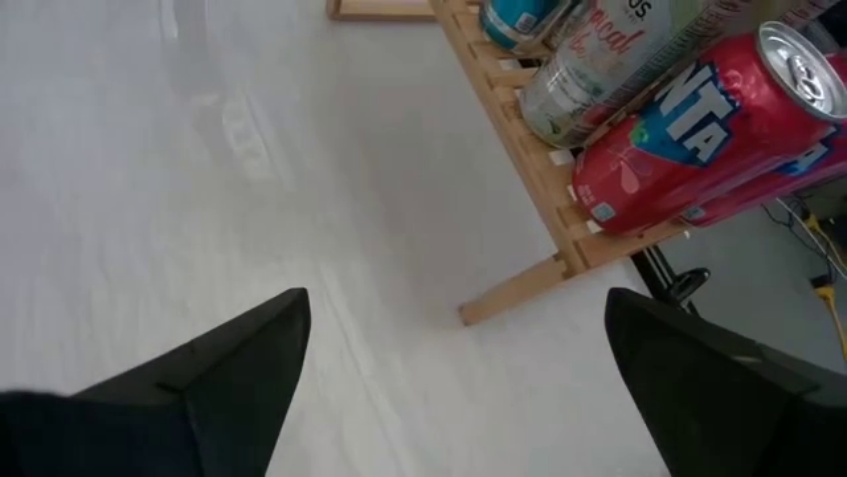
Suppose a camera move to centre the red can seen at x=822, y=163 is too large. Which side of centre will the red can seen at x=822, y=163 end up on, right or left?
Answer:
Left.
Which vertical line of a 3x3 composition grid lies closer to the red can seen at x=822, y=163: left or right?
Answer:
Right.
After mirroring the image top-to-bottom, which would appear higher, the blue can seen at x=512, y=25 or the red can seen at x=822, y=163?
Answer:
The red can.
